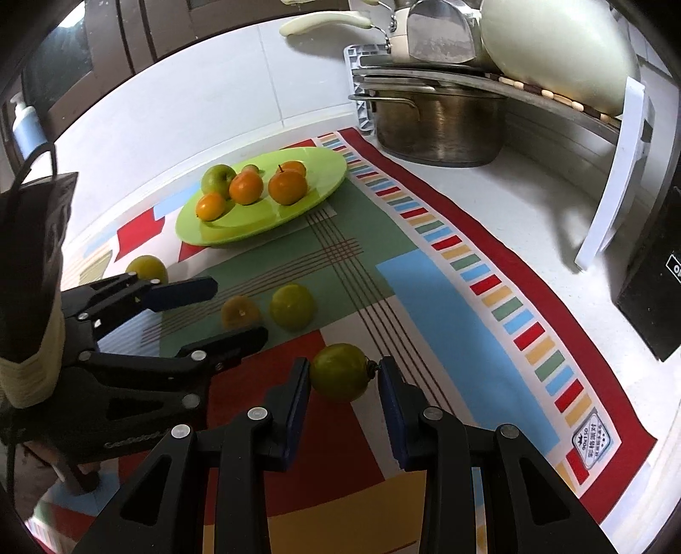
Which direction, left or right in the image, do you nudge the large green fruit at (146,267) to move it farther from the yellow-green fruit at (293,306)?
=> left
Which side of the photo is the large green fruit at (146,267) not on, left or right?
=> right
If I tell someone to run a cable straight from the camera to one object, which needs more cable, the small green fruit at (339,371) or the large green fruit at (146,267)?
=> the large green fruit
